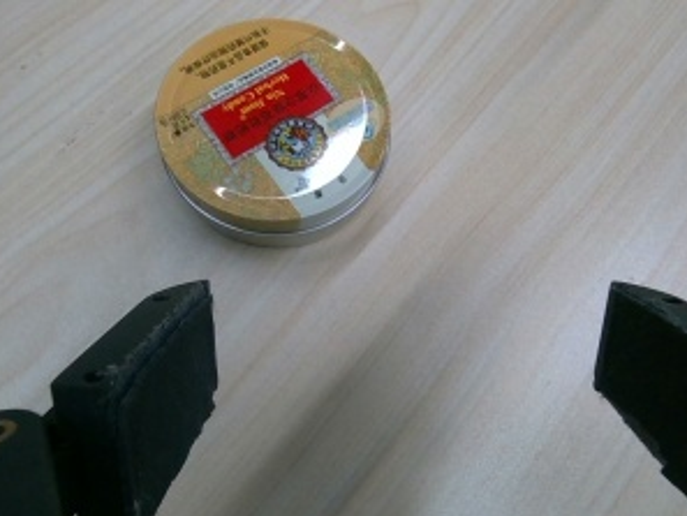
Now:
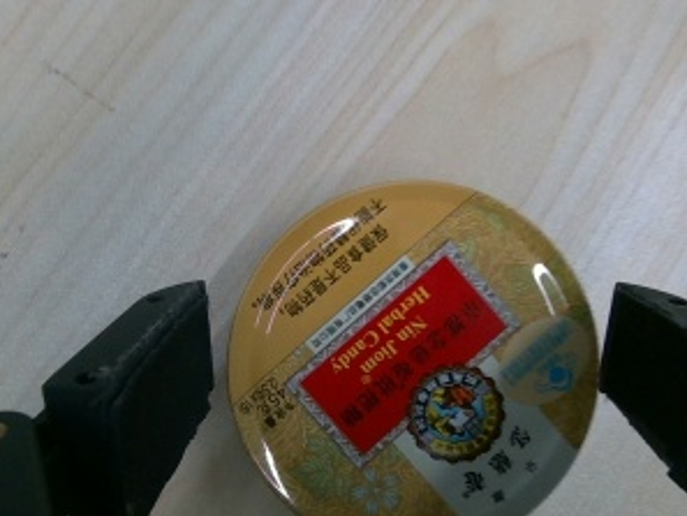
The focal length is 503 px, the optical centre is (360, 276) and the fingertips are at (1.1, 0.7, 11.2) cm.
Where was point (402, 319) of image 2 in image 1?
[270, 88]
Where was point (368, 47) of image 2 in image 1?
out of view
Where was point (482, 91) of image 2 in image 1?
[351, 18]
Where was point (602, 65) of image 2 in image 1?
[427, 13]
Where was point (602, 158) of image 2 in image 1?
[424, 62]
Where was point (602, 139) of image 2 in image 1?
[424, 52]
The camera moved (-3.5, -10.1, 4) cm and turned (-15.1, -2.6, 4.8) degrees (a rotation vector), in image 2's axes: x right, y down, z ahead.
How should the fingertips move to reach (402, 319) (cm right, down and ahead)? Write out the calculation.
Match in image 1: (270, 88)
Lens distortion: small
Corrected for the turn = (270, 88) rotated by (15.1, 2.6, -4.8) degrees = (258, -72)
Parallax in y = -72 - 319 = -391 px
Pixels from centre = -72 - 276 = -348 px
Depth = (focal length · move down - pixels from centre · move ahead) / parallax = (503 · (-10.1) - (-348) · 4) / (-391) = (-5080.3 - (-1392)) / (-391) = -3688.3 / (-391) = 9.4 cm
Right of the camera = (x - centre x) · depth / focal length = (402 - 360) · 9.4 / 503 = 0.8 cm
Down from the camera = (y - centre y) · depth / focal length = (319 - 276) · 9.4 / 503 = 0.8 cm
From the fingertips = (right, down, depth) - fingertips = (0.8, 0.8, 9.4) - (1.1, 0.7, 11.2) = (-0.3, 0.1, -1.8) cm
Would closing now pinch that exact spot? yes
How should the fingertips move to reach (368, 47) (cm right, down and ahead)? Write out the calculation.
Match in image 1: out of view, so can't triangulate
Depth by eye ≈ 11.8 cm
Right of the camera = (x - centre x) · depth / focal length = (368 - 360) · 11.8 / 503 = 0.2 cm
Down from the camera = (y - centre y) · depth / focal length = (47 - 276) · 11.8 / 503 = -5.4 cm
From the fingertips = (right, down, depth) - fingertips = (0.2, -5.4, 11.8) - (1.1, 0.7, 11.2) = (-0.9, -6.1, 0.6) cm
Would closing now pinch that exact spot? no
